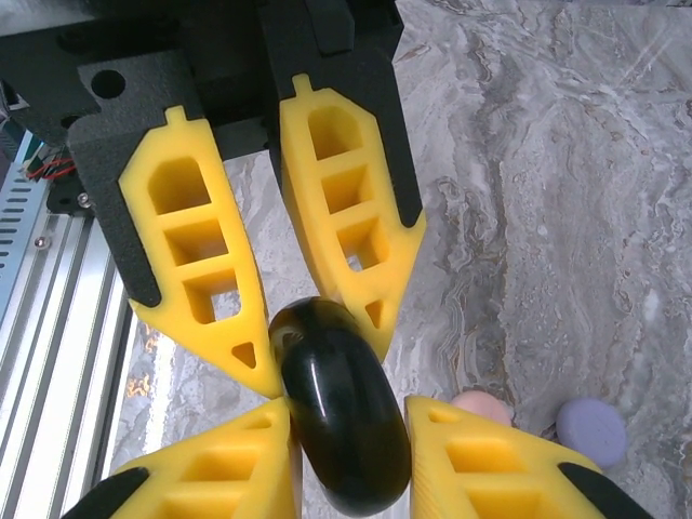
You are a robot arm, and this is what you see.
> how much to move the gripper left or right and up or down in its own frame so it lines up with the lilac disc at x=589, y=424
right: 179 mm, down: 174 mm
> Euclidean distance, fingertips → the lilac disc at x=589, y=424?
~295 mm
